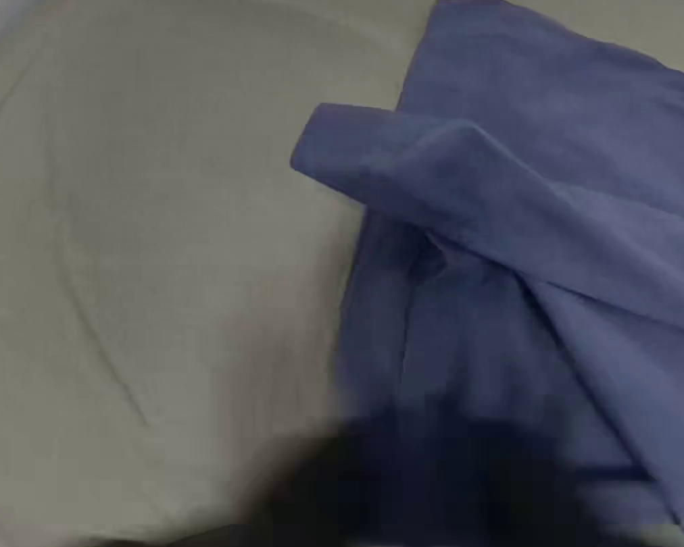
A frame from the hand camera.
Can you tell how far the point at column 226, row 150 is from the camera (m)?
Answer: 0.172 m.
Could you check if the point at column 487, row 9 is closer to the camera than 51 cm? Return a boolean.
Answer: true
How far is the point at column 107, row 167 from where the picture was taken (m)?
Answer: Depth: 0.181 m.
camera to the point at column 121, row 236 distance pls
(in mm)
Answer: 157 mm, roughly.
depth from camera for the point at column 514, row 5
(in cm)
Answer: Estimated at 21.5 cm.
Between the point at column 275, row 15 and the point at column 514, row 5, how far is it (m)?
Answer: Best guess: 0.175 m.
